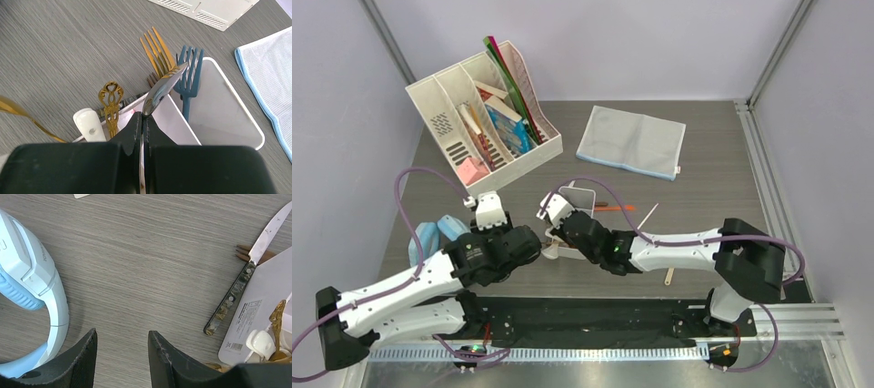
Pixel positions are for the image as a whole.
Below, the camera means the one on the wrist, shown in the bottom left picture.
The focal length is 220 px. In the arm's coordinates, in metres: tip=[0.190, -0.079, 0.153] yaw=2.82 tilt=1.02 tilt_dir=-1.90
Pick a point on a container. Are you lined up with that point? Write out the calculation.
Container: pixel (276, 293)
Spot straight below the gripper: (124, 338)
Error right in the image ≈ 0.151 m
Error up in the image ≈ 0.042 m
Image right, in the arm's axes = (cos(yaw), sin(yaw)) = (cos(2.82), sin(2.82)) = (-0.949, 0.316)
Image up, in the arm's axes = (-sin(yaw), cos(yaw)) = (-0.316, -0.949)
Move = error right × image right + error up × image up = 0.151 × (-0.949, 0.316) + 0.042 × (-0.316, -0.949) = (-0.157, 0.008) m
Target = tip + move = (0.190, -0.079) + (-0.157, 0.008) = (0.033, -0.071) m
Distance to move = √((-0.157)² + 0.008²) = 0.157 m
Lined up (within 0.02 m)? 0.157 ≥ 0.02, so no
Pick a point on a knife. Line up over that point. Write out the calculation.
Knife: pixel (244, 280)
Spot straight below the gripper: (124, 338)
Error right in the image ≈ 0.160 m
Error up in the image ≈ 0.077 m
Image right, in the arm's axes = (cos(yaw), sin(yaw)) = (cos(2.82), sin(2.82)) = (-0.949, 0.316)
Image up, in the arm's axes = (-sin(yaw), cos(yaw)) = (-0.316, -0.949)
Move = error right × image right + error up × image up = 0.160 × (-0.949, 0.316) + 0.077 × (-0.316, -0.949) = (-0.176, -0.023) m
Target = tip + move = (0.190, -0.079) + (-0.176, -0.023) = (0.014, -0.102) m
Distance to move = √((-0.176)² + (-0.023)²) = 0.177 m
Lined up already (within 0.02 m)? 0.177 ≥ 0.02, so no
